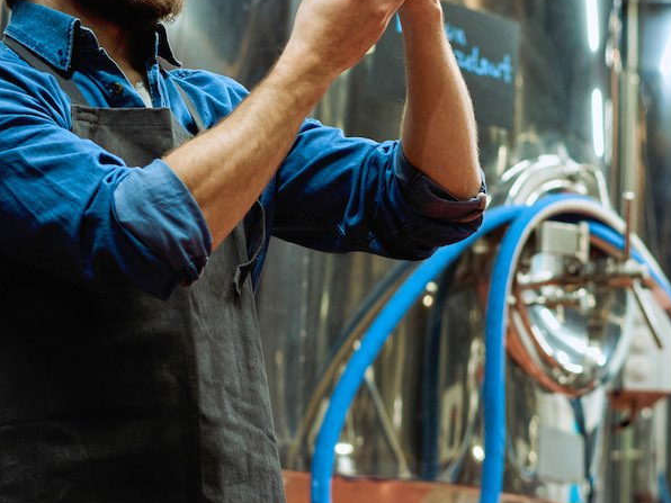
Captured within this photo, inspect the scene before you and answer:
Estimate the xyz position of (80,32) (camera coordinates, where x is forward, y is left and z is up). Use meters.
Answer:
(2.11, 0.26, 0.23)

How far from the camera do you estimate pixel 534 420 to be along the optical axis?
3.63m

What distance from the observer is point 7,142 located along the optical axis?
1.90 m

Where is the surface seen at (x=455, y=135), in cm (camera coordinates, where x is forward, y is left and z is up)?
(215, -13, 12)

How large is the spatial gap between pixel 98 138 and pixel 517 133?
67.2 inches

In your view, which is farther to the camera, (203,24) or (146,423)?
(203,24)

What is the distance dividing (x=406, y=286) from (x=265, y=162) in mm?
1508

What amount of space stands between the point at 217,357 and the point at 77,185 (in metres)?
0.24

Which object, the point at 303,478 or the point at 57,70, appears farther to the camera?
the point at 303,478

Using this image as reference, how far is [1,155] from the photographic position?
1894 millimetres

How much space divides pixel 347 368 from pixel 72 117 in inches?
53.7

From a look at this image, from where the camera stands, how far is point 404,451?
11.1 feet

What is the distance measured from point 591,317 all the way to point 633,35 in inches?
55.4

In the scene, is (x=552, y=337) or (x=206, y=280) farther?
(x=552, y=337)

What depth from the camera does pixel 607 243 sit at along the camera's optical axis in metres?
3.78

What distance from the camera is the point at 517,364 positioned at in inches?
141

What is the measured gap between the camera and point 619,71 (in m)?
4.94

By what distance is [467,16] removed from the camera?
3560 millimetres

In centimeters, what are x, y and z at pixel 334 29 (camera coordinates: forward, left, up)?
(195, 0, 21)

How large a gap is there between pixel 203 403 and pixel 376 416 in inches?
56.6

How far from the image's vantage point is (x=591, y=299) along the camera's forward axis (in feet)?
12.3
